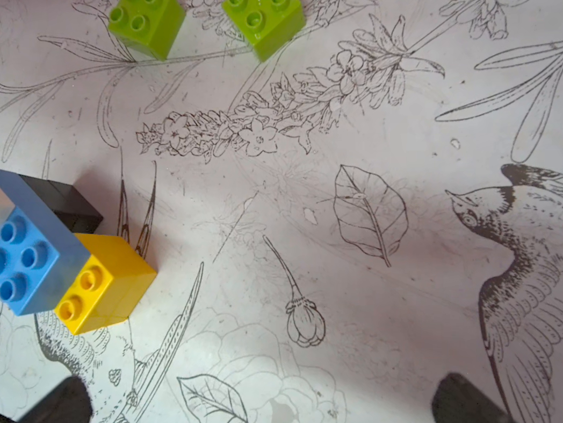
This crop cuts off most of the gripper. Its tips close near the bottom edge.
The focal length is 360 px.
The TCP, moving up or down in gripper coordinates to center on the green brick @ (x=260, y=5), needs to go 84 millimeters up.
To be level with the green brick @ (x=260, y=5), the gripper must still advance 144 millimeters.
